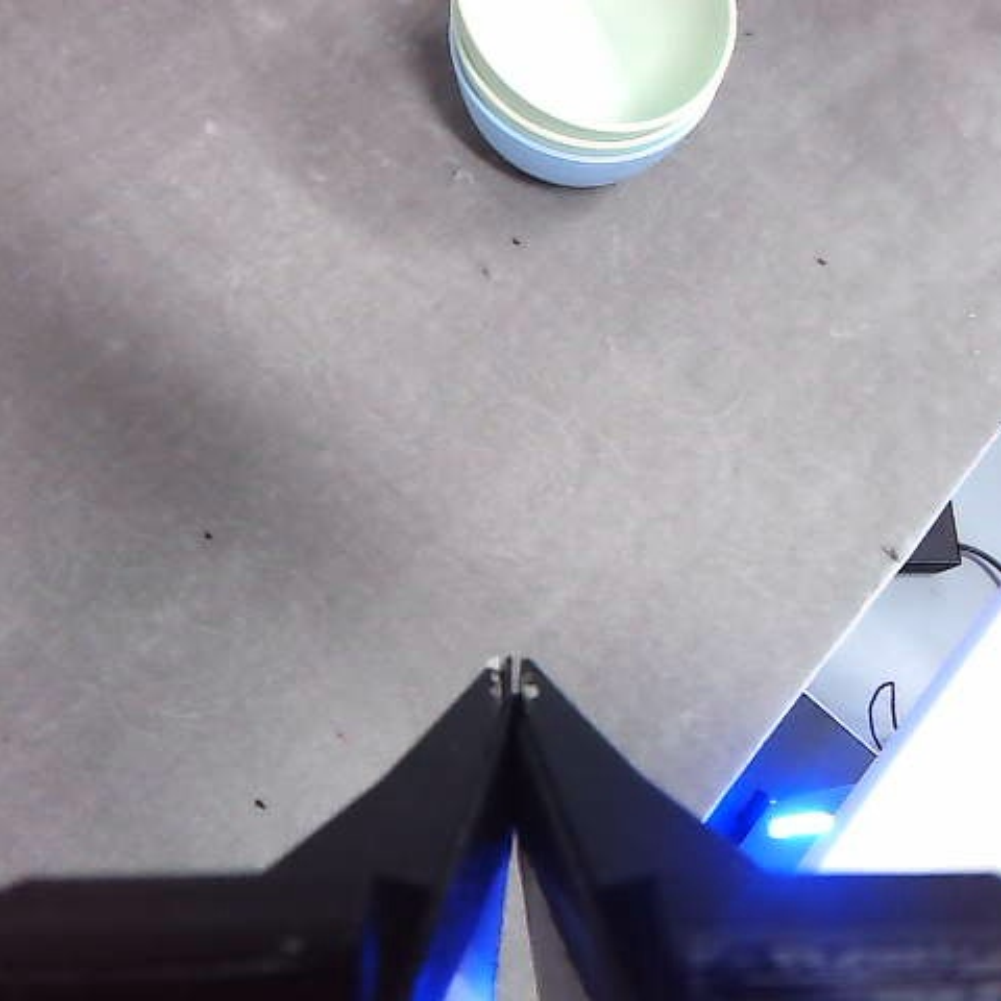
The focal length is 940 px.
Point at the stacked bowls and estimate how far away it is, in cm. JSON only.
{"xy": [595, 86], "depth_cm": 52.4}
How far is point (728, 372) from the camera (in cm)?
49.5
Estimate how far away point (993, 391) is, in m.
0.508
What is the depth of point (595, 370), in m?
0.486
